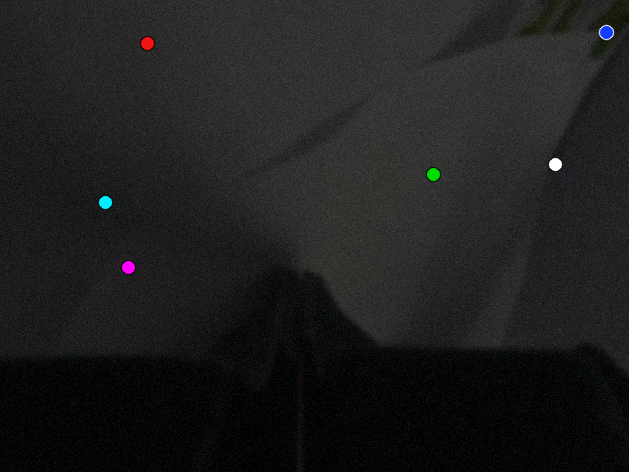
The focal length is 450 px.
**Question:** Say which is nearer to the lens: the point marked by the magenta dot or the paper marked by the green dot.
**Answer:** The point marked by the magenta dot is the nearer one.

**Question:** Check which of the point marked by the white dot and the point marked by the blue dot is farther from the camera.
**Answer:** The point marked by the white dot is more distant.

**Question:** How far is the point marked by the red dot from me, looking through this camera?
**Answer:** The depth is 71 mm.

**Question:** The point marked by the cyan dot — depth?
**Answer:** About 82 mm.

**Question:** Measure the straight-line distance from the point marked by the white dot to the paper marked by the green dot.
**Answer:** It comes to 441 mm.

